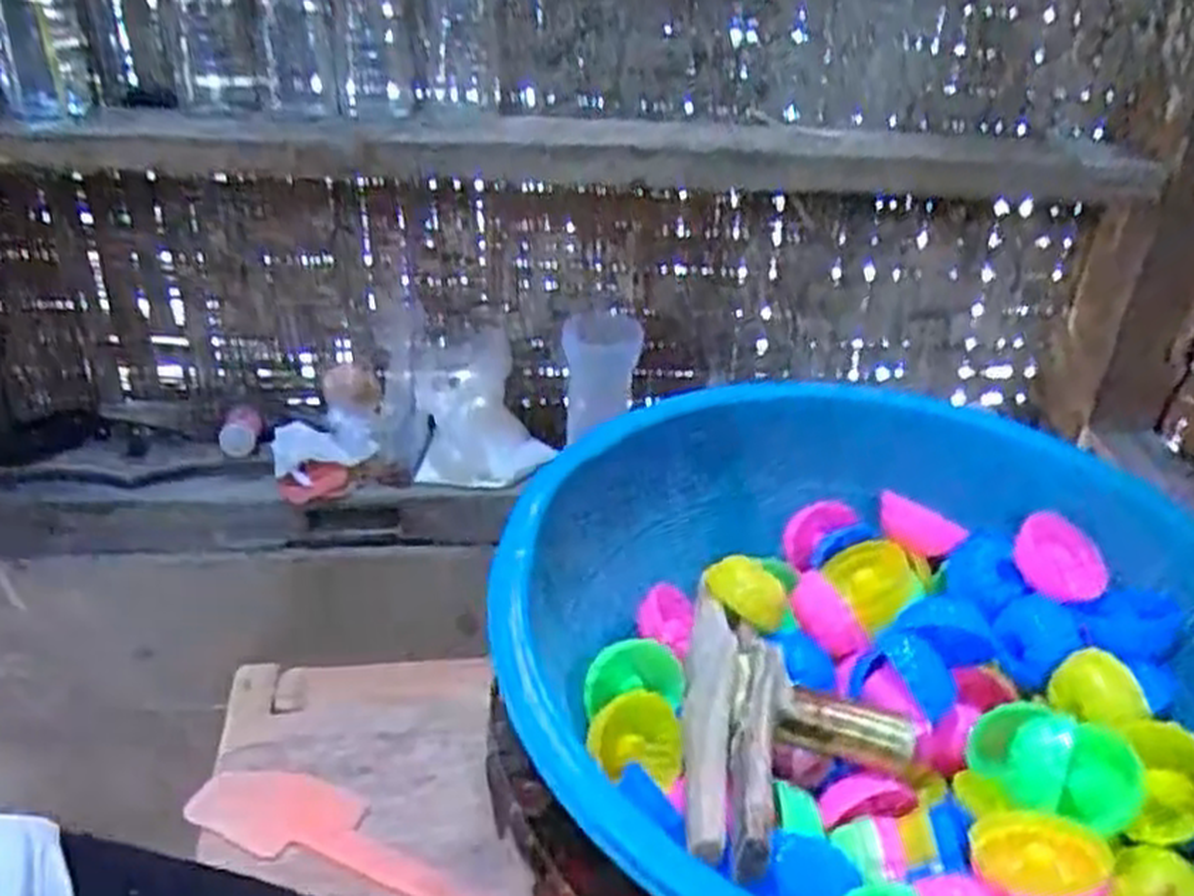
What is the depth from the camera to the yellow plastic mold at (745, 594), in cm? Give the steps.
Edges: (711, 564), (779, 627)
True span across the view ≈ 6.1 cm
Span in pixels = √((779 - 711)² + (627 - 564)²) = 93 px
Focal length ≈ 990 px
Depth = focal length × true span / span in pixels = 990 × 6.1 / 93 = 64.9 cm
